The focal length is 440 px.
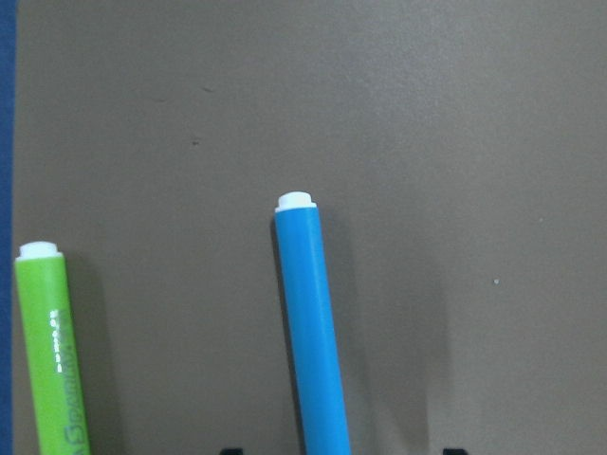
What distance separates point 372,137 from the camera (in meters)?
0.17

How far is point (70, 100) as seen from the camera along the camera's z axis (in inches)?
6.52

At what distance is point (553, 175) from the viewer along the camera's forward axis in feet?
0.54

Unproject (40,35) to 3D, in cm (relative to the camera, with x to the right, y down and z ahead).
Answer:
(-10.1, -7.3, 16.7)

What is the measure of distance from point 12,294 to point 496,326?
17.9 cm

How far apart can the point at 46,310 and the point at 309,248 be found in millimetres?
91

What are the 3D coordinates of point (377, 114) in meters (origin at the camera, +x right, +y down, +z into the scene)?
(0.028, -0.042, 0.166)

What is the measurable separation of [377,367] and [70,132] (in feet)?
0.47

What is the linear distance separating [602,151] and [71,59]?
206mm

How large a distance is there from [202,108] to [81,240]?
67 mm

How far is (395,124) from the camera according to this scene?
0.17 meters

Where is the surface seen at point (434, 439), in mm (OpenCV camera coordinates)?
(48, 78, 159)

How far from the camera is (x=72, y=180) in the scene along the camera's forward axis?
0.16 m

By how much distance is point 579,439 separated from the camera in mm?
160

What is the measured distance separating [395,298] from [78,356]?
0.388ft

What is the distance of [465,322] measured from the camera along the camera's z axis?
0.16 metres

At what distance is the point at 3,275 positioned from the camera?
0.16 metres

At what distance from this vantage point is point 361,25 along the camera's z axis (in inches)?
6.62
